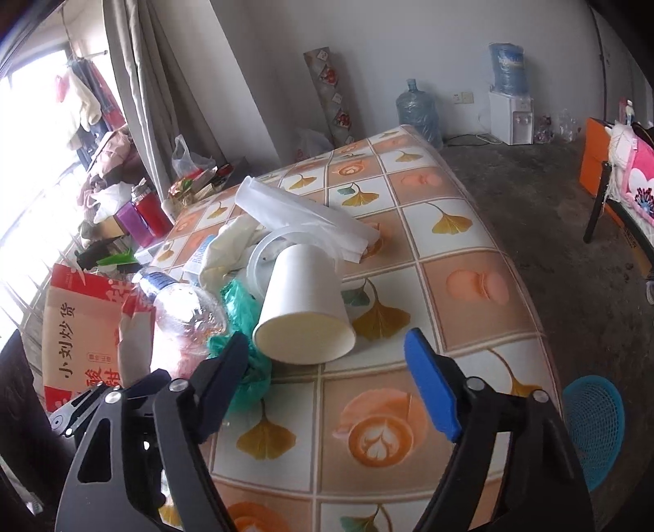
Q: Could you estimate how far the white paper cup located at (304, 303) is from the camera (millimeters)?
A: Estimated at 165 mm.
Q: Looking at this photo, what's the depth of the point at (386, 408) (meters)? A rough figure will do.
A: 0.16 m from the camera.
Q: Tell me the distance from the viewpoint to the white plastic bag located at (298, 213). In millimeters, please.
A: It's about 225 mm away.
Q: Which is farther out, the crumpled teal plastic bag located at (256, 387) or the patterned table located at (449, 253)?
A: It's the patterned table.
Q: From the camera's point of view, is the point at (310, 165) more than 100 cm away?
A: Nope.
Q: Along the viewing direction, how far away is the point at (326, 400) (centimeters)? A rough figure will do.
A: It's about 18 cm away.
